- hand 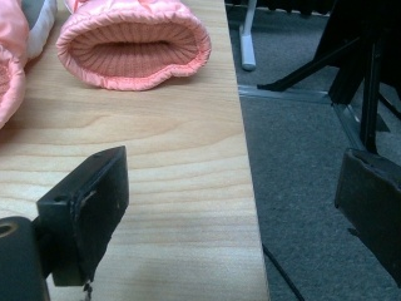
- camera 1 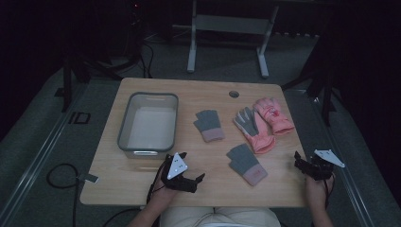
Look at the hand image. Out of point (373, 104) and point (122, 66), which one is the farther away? point (373, 104)
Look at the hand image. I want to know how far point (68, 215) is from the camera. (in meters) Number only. 0.063
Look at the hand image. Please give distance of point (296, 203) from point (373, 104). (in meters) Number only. 0.533
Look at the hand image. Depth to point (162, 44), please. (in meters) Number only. 0.190
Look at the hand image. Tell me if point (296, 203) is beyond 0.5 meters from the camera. Yes
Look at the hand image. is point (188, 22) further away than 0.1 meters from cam Yes
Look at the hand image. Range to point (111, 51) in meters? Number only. 0.184
